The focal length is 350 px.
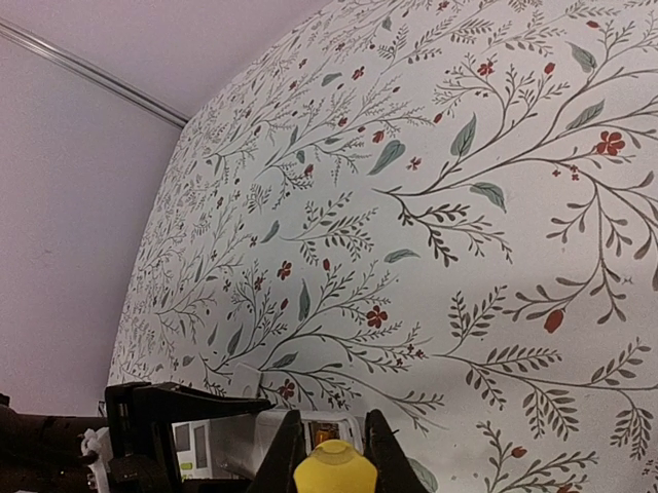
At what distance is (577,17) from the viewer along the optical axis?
15.9cm

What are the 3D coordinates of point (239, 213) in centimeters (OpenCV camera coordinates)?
(-10.1, -3.5, 38.1)

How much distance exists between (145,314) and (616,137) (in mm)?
619

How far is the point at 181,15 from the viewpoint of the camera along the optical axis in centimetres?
52.9

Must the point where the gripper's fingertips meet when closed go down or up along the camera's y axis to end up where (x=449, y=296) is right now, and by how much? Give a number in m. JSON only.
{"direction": "up", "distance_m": 0.026}

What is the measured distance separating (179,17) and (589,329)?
745 mm

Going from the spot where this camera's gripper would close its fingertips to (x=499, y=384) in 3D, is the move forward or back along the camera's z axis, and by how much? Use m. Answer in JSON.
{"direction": "forward", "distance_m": 0.046}

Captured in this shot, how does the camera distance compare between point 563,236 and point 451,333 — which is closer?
point 563,236

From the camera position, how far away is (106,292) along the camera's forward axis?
2.185 ft

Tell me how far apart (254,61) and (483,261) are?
593mm

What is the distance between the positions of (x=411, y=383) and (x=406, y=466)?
11.3 cm

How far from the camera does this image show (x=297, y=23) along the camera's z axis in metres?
0.531

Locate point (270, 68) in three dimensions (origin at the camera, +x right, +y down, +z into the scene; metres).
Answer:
(-0.093, -0.278, 0.500)

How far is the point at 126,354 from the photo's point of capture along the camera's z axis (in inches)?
21.23

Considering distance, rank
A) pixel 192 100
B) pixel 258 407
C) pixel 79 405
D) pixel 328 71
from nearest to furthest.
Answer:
pixel 258 407 → pixel 328 71 → pixel 79 405 → pixel 192 100

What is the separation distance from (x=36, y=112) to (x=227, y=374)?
776 millimetres

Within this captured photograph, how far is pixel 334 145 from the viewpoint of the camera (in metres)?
0.295

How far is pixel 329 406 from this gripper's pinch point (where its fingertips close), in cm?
12.0

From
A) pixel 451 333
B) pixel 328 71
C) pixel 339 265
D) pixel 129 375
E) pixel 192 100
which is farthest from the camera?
pixel 192 100

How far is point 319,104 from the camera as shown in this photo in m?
0.343

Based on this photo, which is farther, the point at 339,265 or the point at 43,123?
the point at 43,123

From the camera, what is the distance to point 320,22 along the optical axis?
44.2cm

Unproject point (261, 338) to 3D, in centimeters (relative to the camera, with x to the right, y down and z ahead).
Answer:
(-5.5, 7.6, 27.4)

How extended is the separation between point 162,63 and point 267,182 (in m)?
0.546

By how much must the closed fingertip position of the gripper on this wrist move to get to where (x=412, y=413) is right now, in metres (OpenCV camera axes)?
(0.041, 0.035, 0.070)

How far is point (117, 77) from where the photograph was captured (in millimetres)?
697
